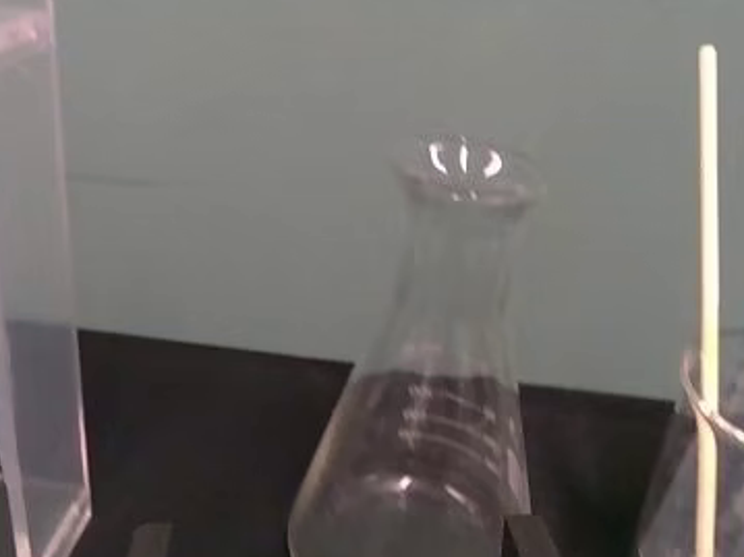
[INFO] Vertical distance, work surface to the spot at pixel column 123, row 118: 23 millimetres
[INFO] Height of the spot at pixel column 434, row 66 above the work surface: 86 millimetres
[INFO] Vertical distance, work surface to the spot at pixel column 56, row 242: 112 millimetres
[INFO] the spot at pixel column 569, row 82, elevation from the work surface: 84 millimetres
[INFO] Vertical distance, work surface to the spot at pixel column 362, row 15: 117 millimetres
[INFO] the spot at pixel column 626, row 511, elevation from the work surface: 0 millimetres
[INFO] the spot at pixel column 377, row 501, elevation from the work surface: 47 millimetres
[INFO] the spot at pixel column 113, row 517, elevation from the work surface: 0 millimetres
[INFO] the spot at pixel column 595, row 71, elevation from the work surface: 93 millimetres
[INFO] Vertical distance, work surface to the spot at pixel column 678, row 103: 77 millimetres
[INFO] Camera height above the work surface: 223 millimetres
